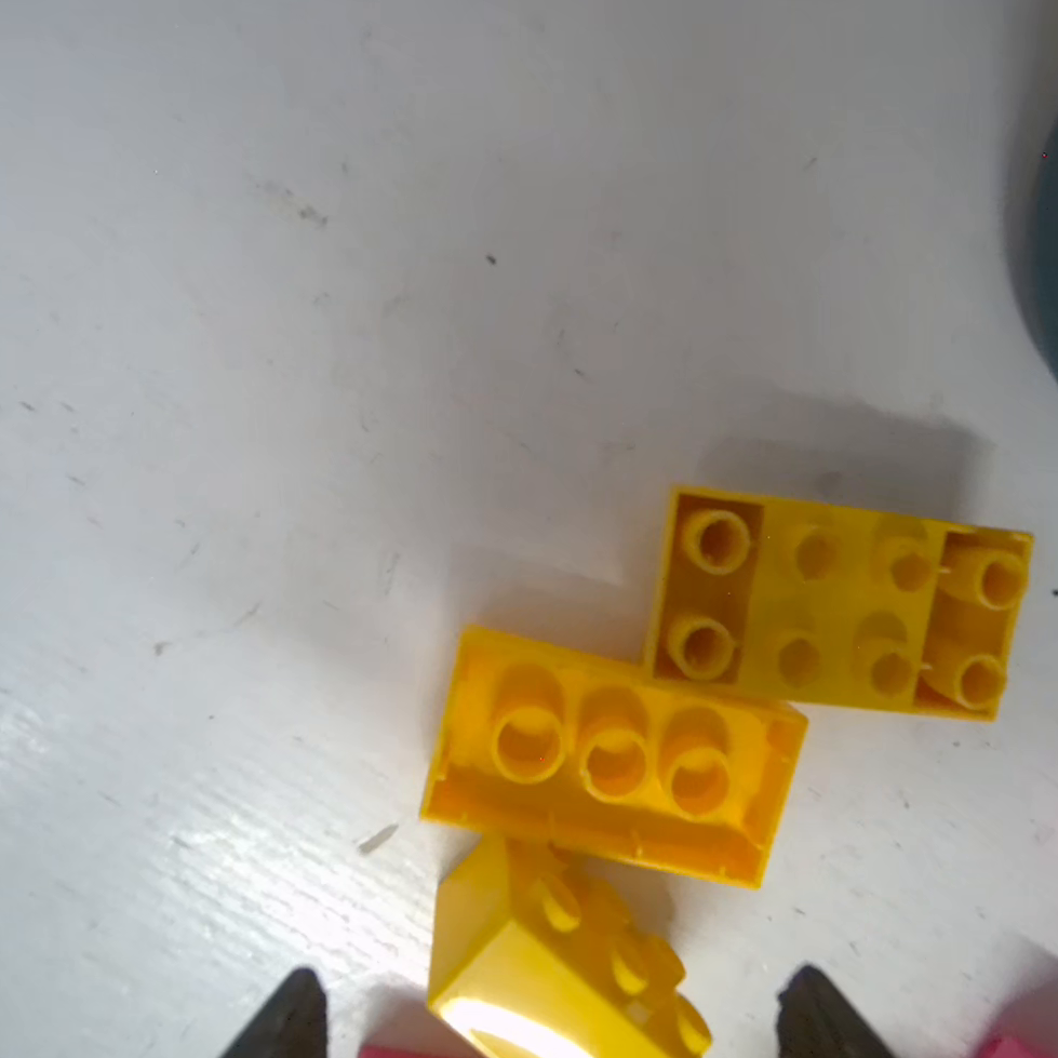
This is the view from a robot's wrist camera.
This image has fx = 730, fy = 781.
Input: What's the overall length of the square yellow plastic brick at <830, 605> (centimeters)?
Output: 6.2 cm
Input: the square yellow plastic brick at <830, 605> how wide
In centimeters, please.
Output: 3.1 cm
